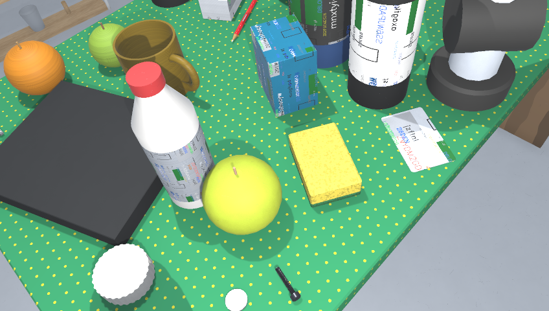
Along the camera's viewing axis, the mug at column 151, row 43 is fifty-nine centimetres out.
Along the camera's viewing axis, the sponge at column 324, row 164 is forty-six centimetres out.
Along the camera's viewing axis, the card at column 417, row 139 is fifty centimetres out.
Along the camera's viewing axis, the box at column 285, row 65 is forty-eight centimetres out.
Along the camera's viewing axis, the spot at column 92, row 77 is sixty-three centimetres out.
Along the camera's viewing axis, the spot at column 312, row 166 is forty-six centimetres out.
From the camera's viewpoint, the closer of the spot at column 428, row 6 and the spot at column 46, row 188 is the spot at column 46, row 188.
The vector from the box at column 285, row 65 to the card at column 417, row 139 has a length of eighteen centimetres.
